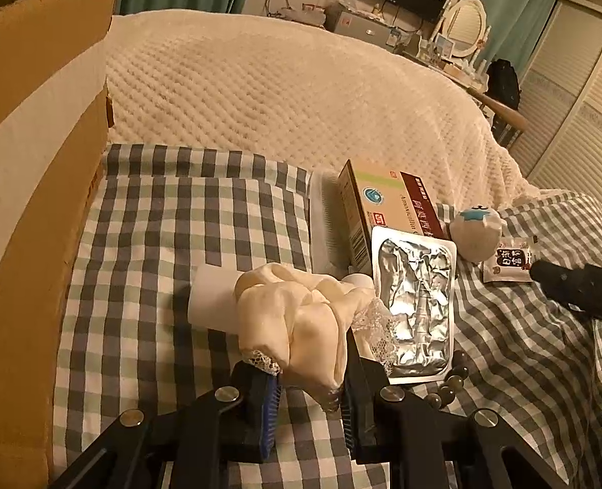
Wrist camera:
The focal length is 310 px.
### From the camera, how far is point <136, 53>?
24.3 cm

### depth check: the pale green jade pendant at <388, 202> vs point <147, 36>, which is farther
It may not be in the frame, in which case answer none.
none

### Which of point <402, 93> or point <506, 103> is the shorter distance from the camera?
point <402, 93>

